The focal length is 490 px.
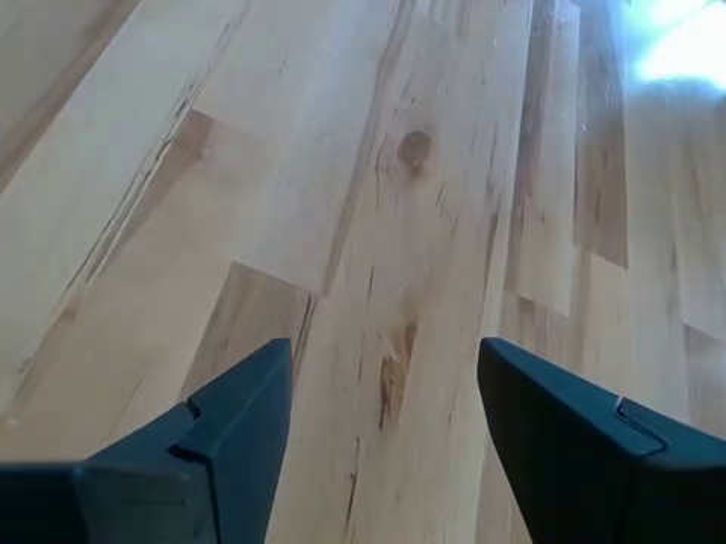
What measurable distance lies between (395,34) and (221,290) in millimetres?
197

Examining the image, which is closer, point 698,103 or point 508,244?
point 508,244

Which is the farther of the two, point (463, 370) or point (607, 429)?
point (463, 370)

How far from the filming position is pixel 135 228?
193 millimetres

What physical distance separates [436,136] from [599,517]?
240 mm

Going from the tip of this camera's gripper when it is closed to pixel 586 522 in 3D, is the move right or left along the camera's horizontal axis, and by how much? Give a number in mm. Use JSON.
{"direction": "right", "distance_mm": 24}

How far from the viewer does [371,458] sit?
198 millimetres

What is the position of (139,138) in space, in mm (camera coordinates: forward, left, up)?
(208, 96, 57)

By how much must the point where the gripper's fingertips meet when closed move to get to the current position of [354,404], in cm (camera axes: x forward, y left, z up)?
(9.5, 1.1, -3.5)

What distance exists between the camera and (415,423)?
21.1 cm

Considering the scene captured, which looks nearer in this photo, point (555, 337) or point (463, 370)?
point (463, 370)

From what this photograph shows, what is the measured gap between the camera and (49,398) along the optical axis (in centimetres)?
16.1

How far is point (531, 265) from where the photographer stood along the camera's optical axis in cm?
27.2

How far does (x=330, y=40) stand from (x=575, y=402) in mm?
255

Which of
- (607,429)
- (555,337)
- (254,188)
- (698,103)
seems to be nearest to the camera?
(607,429)

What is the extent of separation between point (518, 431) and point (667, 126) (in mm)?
390

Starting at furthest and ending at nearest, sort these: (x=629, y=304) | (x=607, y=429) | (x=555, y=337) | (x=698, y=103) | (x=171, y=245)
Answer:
1. (x=698, y=103)
2. (x=629, y=304)
3. (x=555, y=337)
4. (x=171, y=245)
5. (x=607, y=429)

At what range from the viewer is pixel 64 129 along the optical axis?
0.644 feet

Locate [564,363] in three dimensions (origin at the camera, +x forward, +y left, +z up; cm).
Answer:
(25.6, -10.4, -4.7)

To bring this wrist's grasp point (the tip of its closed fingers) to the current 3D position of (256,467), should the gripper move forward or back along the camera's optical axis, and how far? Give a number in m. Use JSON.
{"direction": "back", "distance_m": 0.033}

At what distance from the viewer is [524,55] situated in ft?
1.129

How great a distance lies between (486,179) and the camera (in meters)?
0.284

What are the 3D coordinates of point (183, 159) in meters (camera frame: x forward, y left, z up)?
(0.213, 0.078, 0.049)

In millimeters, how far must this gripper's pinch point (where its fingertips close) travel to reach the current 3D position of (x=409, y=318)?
121

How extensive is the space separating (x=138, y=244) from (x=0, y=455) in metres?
0.085

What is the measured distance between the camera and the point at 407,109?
27.9 centimetres

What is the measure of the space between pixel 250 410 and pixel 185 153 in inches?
6.75
